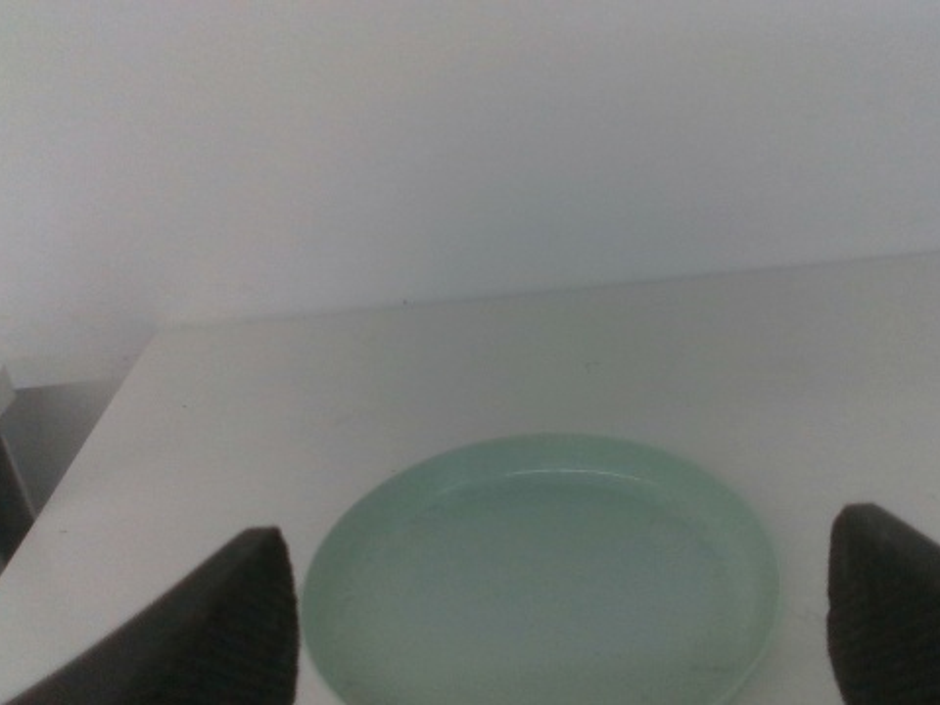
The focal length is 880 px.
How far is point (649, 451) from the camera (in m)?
0.426
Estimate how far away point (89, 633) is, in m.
0.363
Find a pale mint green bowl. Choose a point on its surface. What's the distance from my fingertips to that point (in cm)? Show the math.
Where the fingertips would meet: pixel (578, 570), depth ≈ 11.9 cm
Pale mint green bowl: pixel (547, 574), depth ≈ 37.4 cm
Forward = object depth - fingertip depth = 37.4 - 11.9 = 25.5 cm
Right of the fingertips ≈ -0.5 cm
Down from the fingertips ≈ 6.3 cm
Straight-line distance = √(forward² + right² + down²) = √(25.5² + (-0.5)² + 6.3²) = 26.3 cm
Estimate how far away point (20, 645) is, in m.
0.359
